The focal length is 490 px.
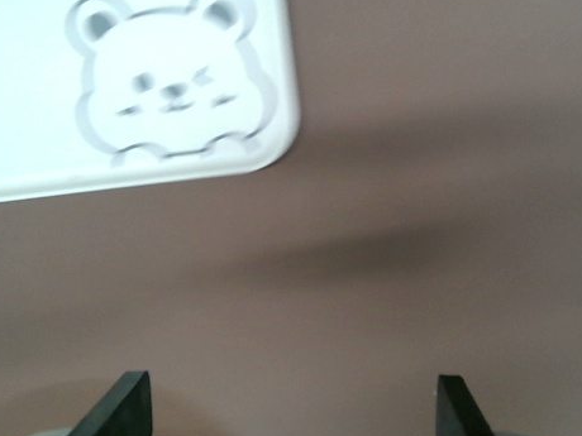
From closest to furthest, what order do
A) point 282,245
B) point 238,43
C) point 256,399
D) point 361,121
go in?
point 238,43, point 361,121, point 282,245, point 256,399

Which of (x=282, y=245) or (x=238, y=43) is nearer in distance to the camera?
(x=238, y=43)

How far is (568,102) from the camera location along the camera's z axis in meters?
0.323

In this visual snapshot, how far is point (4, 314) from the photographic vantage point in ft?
1.128

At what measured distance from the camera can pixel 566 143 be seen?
33.1cm

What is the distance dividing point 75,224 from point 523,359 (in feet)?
1.140

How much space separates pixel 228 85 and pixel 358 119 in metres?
0.086

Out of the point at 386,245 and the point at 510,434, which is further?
the point at 510,434

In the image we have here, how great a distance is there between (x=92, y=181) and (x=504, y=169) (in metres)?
0.276

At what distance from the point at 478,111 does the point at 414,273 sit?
12.3 cm

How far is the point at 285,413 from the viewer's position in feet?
1.247

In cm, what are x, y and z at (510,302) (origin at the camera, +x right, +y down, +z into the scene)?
(16.9, 6.5, 36.4)

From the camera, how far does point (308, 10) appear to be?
29.9 cm

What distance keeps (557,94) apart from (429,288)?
16.4 cm

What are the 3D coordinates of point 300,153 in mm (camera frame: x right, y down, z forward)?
(7, -43, 324)

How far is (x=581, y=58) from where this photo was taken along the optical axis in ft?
1.031

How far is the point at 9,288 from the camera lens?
1.112 feet

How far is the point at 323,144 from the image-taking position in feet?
1.059

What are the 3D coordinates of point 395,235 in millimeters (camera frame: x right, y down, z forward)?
(74, 12, 344)

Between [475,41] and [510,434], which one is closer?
[475,41]

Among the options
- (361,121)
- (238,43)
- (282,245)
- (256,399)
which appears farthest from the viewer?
(256,399)

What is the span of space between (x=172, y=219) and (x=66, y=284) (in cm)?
8.5

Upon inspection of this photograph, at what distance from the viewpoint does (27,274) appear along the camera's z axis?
337 millimetres
